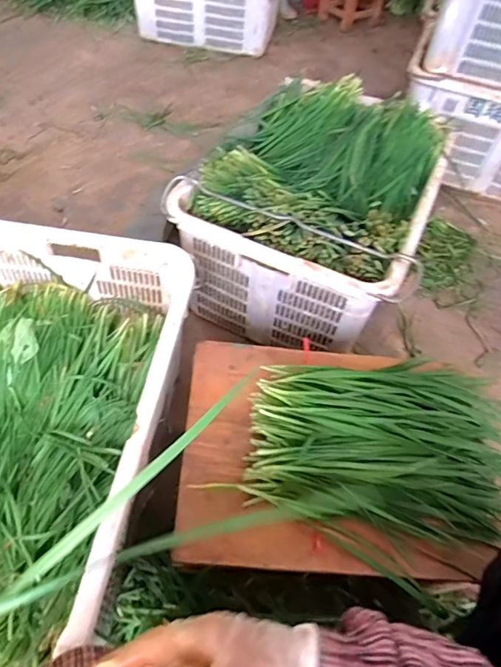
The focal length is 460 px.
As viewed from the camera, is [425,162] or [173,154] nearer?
[425,162]

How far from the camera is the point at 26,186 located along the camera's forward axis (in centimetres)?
134.4

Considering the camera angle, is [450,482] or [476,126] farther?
[476,126]

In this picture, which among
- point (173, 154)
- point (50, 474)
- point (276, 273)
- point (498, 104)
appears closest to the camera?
point (50, 474)

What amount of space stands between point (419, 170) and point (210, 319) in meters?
0.579

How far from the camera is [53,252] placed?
82.4cm

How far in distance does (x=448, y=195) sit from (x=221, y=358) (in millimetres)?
1075

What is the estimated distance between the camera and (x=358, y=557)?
0.615m

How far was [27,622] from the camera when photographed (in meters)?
0.603

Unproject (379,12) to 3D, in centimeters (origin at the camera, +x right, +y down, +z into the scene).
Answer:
(61.2, -152.1, 206.1)

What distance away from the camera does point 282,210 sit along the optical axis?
33.86 inches

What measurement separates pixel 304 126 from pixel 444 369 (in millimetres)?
638

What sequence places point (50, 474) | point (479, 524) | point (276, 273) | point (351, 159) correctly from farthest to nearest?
1. point (351, 159)
2. point (276, 273)
3. point (50, 474)
4. point (479, 524)

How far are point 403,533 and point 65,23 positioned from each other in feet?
7.709

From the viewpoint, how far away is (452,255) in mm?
1288

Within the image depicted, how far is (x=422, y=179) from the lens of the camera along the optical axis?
99.4cm

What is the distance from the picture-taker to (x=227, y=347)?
2.538 ft

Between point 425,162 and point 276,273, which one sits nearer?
point 276,273

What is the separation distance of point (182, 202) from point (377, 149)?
0.432m

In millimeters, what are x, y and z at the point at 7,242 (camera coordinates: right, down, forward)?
(-442, -167, 807)

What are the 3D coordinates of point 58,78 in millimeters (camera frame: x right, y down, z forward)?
(-757, -1003, 1694)

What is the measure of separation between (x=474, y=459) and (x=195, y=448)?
0.397 metres

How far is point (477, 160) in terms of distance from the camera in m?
1.331
